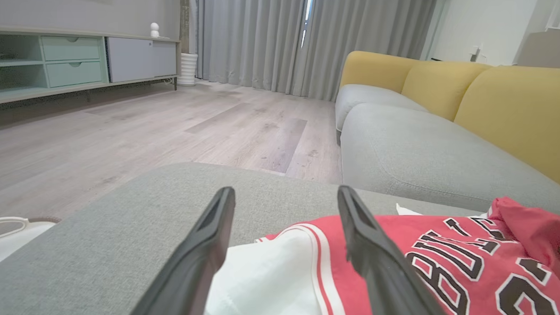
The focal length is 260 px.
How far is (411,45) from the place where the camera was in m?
3.268

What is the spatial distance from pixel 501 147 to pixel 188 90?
9.128 feet

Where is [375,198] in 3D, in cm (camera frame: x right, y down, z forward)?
(15.2, 6.5, 40.6)

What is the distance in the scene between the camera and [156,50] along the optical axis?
7.841ft

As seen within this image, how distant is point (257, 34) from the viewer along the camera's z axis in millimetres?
3540

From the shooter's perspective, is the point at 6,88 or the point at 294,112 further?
the point at 294,112

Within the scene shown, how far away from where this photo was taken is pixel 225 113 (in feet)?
7.350

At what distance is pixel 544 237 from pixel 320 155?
1.392 meters

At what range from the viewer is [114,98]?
87.67 inches

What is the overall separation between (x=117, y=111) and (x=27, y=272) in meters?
1.986

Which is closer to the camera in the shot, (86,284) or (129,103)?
(86,284)

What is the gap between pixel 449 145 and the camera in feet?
2.592

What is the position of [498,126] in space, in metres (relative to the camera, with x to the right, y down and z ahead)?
(0.952, -0.135, 1.101)

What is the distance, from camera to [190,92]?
2.838m

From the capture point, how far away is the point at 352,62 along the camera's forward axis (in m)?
2.699

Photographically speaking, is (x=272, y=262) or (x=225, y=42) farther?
(x=225, y=42)

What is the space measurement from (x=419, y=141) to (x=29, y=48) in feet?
6.642

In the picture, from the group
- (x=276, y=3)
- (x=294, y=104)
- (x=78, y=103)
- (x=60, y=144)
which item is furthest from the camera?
(x=276, y=3)

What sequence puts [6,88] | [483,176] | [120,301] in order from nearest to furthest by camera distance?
[120,301] < [483,176] < [6,88]

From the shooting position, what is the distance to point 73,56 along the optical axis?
1645 mm

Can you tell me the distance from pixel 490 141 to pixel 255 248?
133.3cm

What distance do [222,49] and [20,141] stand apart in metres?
2.824

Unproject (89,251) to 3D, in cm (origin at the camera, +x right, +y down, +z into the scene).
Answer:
(-18.1, 9.0, 24.0)
